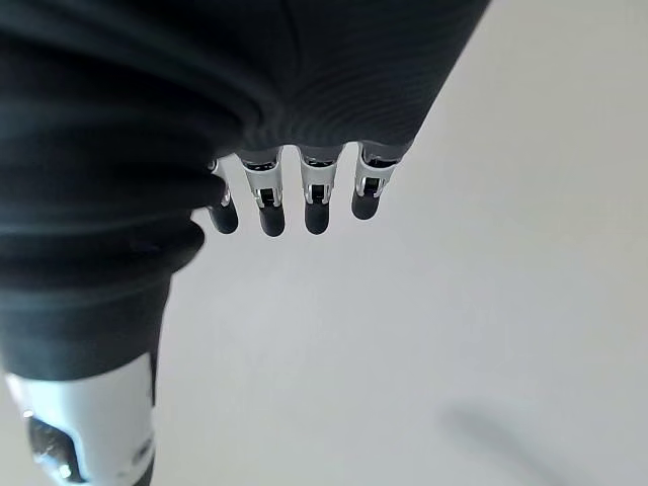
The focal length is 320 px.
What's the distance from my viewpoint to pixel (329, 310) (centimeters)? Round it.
47 centimeters.
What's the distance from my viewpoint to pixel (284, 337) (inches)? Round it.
19 inches.
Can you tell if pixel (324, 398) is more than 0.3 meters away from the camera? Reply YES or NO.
YES.
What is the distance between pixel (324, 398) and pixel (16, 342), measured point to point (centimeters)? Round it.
45 centimeters.
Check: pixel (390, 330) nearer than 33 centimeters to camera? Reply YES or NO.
NO.
